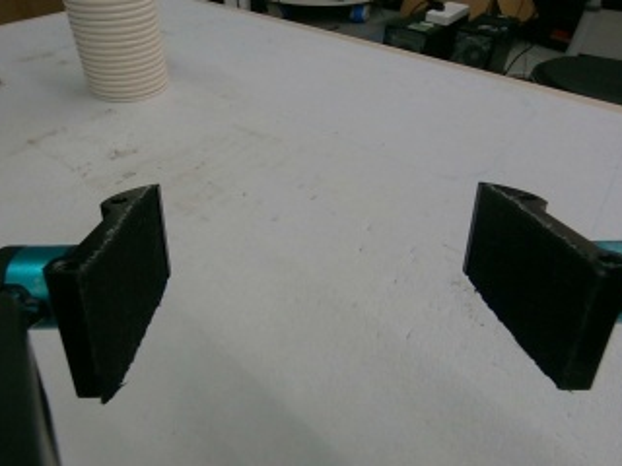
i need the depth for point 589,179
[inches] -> 11.6 inches
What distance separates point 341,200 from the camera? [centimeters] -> 26.7 centimeters
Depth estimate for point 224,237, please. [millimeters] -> 237 millimeters
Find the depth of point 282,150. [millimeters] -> 310 millimeters
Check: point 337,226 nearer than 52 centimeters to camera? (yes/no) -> yes
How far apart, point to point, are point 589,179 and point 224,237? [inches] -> 9.7 inches
